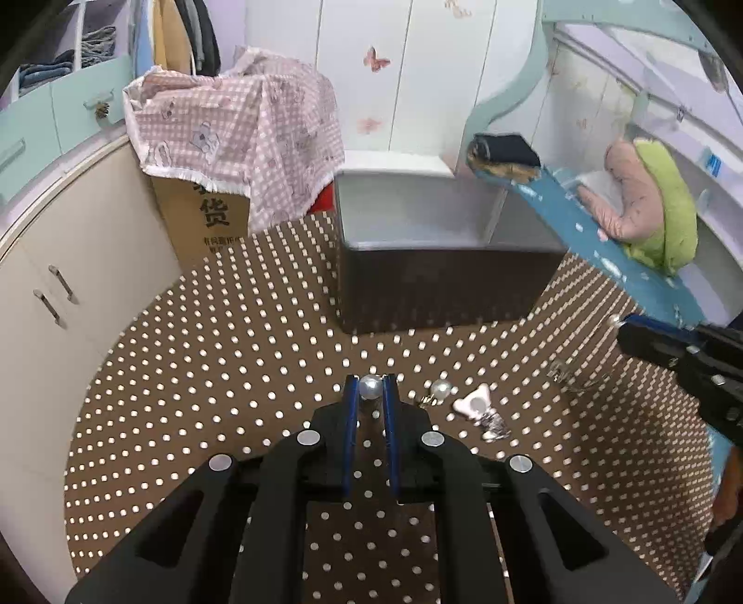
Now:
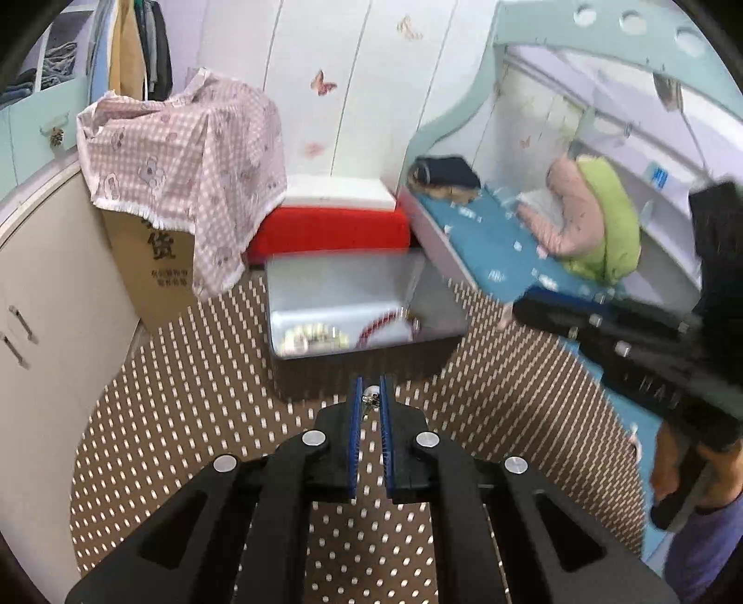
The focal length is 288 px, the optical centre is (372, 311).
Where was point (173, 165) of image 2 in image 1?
[227, 129]
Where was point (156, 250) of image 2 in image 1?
[209, 217]
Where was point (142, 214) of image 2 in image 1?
[195, 179]
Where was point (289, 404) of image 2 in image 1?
[354, 336]
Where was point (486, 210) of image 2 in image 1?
[546, 190]
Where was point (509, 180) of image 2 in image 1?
[568, 161]
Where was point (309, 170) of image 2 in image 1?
[366, 146]
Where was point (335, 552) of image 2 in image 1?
[397, 529]
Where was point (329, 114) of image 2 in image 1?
[384, 90]
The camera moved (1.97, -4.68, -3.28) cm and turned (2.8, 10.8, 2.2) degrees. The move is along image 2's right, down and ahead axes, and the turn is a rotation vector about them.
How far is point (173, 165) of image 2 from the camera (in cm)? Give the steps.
Match in image 1: (227, 129)
Lens distortion: too large to triangulate
Depth by eye ≈ 50.7 cm
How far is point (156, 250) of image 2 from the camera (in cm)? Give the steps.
Match in image 1: (209, 217)
Lens distortion: too large to triangulate
Depth by eye ≈ 70.9 cm
